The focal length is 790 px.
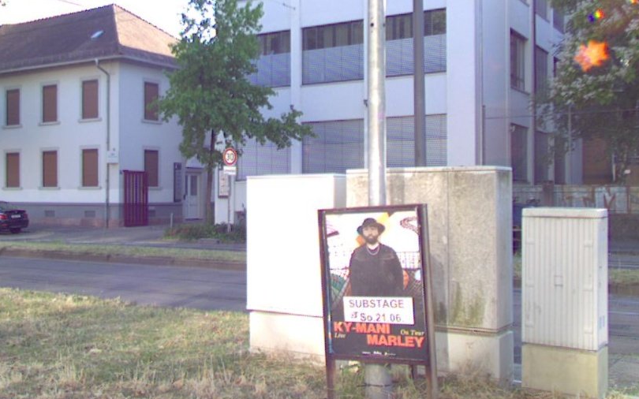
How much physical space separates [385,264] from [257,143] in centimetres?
2255

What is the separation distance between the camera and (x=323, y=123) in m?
31.1

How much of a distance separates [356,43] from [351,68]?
3.28 feet

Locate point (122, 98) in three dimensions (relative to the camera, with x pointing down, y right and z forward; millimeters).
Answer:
(-4626, -9308, 36245)

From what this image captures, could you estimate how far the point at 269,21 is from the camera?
32.2 m

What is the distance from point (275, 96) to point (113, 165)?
462 inches

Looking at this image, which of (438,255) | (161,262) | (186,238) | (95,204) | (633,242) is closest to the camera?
(438,255)

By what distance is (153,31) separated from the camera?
43488 millimetres

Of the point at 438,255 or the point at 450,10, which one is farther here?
the point at 450,10

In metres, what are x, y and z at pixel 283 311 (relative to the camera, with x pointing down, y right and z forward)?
(1.48, -0.51, 10.78)

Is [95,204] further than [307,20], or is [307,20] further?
[95,204]

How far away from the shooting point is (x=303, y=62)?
103 feet

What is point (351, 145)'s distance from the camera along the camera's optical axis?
3048 centimetres

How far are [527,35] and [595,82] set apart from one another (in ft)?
34.9

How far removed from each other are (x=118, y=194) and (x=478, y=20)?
17.6 metres

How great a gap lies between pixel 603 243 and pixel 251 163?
2795 cm

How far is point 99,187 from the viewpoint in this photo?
36447 millimetres

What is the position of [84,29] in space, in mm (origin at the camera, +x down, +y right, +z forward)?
(-8890, -12615, 40959)

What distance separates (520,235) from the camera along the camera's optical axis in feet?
18.9

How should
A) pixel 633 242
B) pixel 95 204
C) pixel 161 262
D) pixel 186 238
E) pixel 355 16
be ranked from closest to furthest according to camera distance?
pixel 161 262 < pixel 633 242 < pixel 186 238 < pixel 355 16 < pixel 95 204

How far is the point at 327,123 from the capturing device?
3109cm

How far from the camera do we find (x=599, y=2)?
24.7 meters
